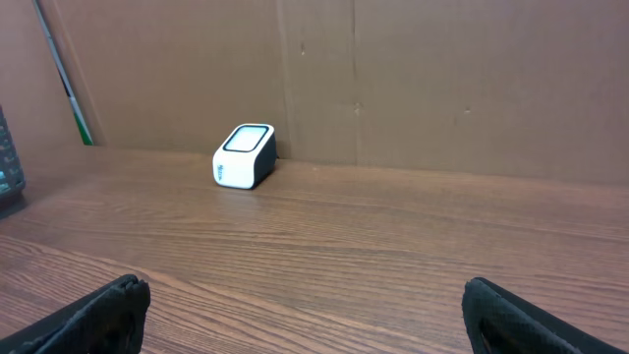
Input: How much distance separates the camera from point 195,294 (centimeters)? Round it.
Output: Approx. 36 cm
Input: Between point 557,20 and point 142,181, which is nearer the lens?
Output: Point 557,20
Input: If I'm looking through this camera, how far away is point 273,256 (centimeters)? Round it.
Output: Approx. 41 cm
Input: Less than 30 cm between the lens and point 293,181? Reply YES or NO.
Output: NO
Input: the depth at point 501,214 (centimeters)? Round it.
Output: Approx. 46 cm
